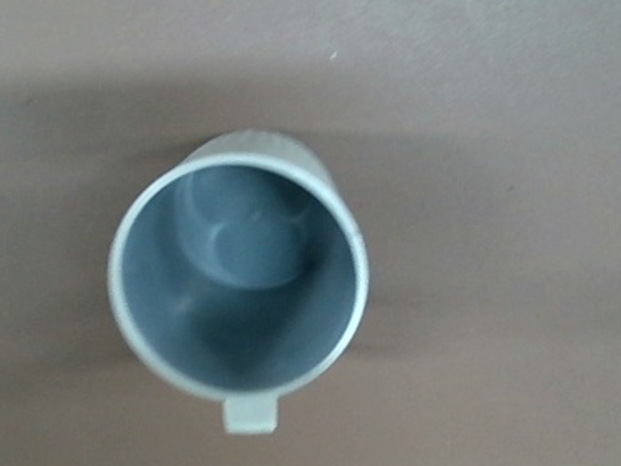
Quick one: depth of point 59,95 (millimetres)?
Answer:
281 mm.
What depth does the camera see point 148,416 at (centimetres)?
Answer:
32.6 cm.
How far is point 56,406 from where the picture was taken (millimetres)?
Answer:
323 mm.
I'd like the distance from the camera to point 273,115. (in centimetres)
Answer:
28.6 cm.
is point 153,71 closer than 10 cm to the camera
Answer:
No.
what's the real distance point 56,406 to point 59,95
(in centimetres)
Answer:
15.5 cm.
